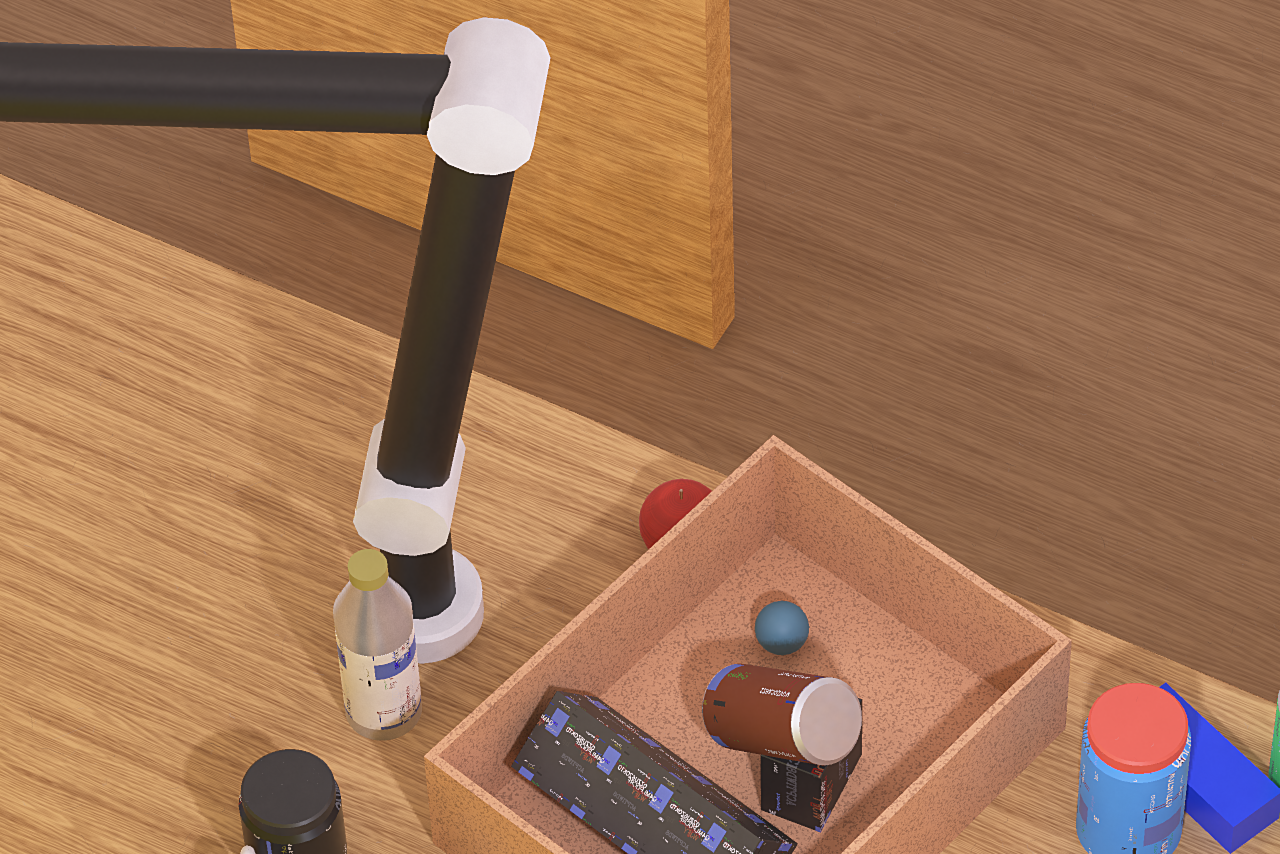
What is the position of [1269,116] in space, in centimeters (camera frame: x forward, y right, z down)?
(565.3, 67.5, -33.3)

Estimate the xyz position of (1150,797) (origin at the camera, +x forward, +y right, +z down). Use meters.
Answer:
(3.933, 0.381, 0.276)

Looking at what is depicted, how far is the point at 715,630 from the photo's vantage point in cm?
416.1

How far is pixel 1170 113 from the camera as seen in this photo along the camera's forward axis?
565.9cm

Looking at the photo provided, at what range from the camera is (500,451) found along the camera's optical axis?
168.41 inches

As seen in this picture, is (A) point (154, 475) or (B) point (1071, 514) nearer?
(A) point (154, 475)

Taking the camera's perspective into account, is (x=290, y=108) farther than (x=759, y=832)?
No

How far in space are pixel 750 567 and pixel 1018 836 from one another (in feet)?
1.07

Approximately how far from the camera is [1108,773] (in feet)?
12.86

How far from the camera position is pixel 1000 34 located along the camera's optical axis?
573.4 cm

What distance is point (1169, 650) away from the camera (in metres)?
5.23

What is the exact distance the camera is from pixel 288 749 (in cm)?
399.3

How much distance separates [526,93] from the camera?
3.64m

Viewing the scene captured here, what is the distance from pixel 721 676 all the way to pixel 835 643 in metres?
0.17

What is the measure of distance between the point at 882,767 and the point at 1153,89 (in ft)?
5.77

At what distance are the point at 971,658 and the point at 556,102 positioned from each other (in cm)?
132.2

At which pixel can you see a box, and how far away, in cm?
(636,785), 397.4 cm

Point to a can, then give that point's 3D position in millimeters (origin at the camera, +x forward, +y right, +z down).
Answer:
[782,714], at (3933, 106, 215)

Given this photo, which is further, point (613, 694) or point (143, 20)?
point (143, 20)
